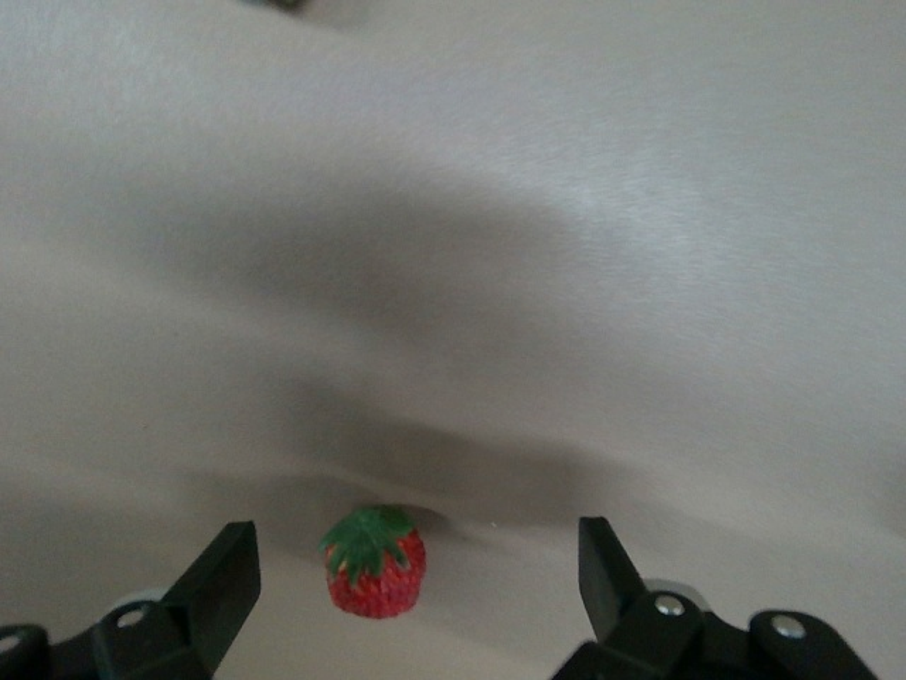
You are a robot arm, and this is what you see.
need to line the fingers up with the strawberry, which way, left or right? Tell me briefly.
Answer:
Looks like left.
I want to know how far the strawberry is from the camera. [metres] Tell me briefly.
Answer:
Roughly 0.159 m from the viewpoint.
